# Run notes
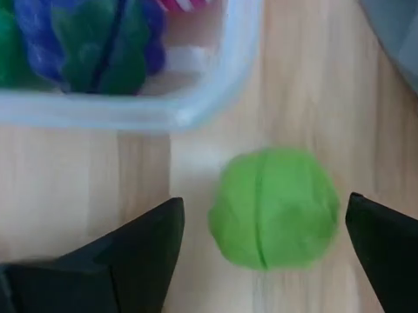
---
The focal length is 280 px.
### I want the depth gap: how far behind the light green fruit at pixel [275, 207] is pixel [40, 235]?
Approximately 0.063 meters.

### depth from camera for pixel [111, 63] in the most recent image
Approximately 0.098 meters.

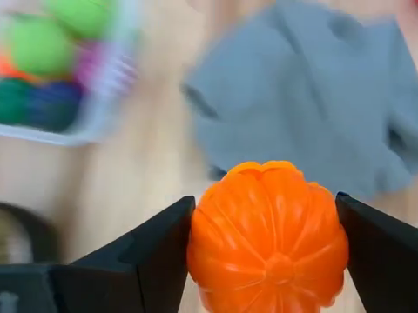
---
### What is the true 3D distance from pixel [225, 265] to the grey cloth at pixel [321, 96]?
Approximately 0.164 meters.

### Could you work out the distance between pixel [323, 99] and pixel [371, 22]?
Approximately 0.069 meters.

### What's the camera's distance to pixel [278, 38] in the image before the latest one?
Approximately 0.132 meters.

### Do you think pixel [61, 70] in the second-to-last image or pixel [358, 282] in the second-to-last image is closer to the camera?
Pixel [61, 70] in the second-to-last image.

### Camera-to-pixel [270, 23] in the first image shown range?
Approximately 0.133 meters.

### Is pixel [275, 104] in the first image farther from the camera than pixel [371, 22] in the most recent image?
No.

